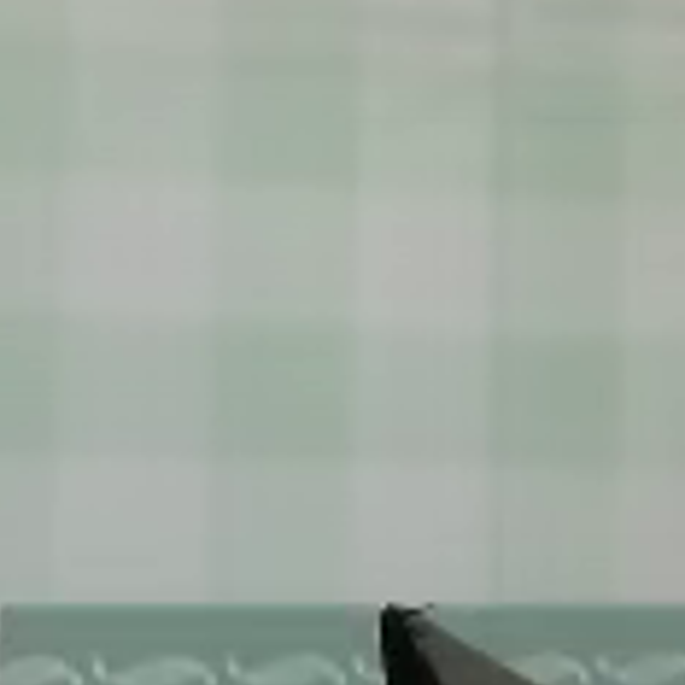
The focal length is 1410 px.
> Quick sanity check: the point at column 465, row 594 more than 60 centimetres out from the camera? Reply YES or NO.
NO
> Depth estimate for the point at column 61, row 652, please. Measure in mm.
about 341 millimetres
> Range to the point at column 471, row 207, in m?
about 0.389 metres
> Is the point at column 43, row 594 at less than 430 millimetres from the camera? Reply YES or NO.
YES
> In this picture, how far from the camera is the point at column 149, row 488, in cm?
about 35.3 centimetres
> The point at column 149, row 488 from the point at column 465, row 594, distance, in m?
about 0.090 metres
